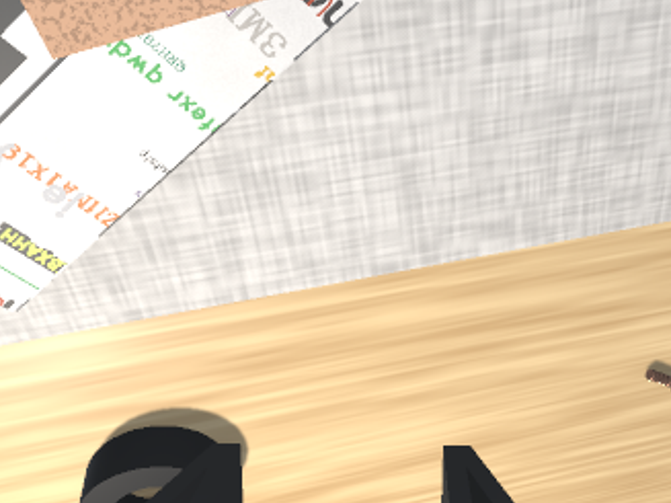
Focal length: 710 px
Input: Needed: the hand-frame displacement taking the fingertips to pixel [37, 257]. (in m)
Output: Left by 0.097 m; up by 0.011 m; forward by 0.093 m.
Input: what's the forward distance to the roll of tape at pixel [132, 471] from the fingertips along the tool axis
(in m)
Output: About 0.118 m.
Input: In which direction and by how much should the end effector translate sideways to align with the roll of tape? (in m)
Output: Left by 0.087 m.
Input: What's the approach distance from the fingertips to the bolt? (in m)
Output: About 0.175 m.
